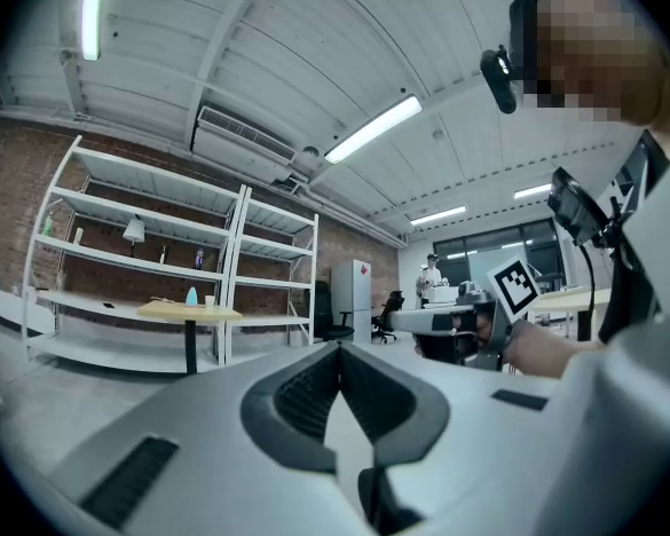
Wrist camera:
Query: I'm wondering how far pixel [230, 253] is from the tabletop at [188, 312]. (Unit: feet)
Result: Straight-line distance, the tabletop at [188, 312] to pixel [230, 253]: 2.6 ft.
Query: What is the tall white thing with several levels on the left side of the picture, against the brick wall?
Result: A metal shelving unit
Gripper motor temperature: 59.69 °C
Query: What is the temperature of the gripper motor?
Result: The gripper motor is at 59.69 °C.
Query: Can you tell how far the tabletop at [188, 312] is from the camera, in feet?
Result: Looking through the camera, the tabletop at [188, 312] is about 2.7 ft away.
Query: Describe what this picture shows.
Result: A wide-angle view past a gripper's dark jaws shows a large room with white shelves against a brick wall, a small table, office chairs, ceiling lights and a person close by on the right.
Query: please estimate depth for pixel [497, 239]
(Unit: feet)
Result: The estimated depth of pixel [497, 239] from the camera is 11.7 ft.
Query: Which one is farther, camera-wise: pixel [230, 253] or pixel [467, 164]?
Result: When pixel [230, 253] and pixel [467, 164] are compared by camera distance, the farther is pixel [467, 164].
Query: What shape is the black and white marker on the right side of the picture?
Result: The marker is square.
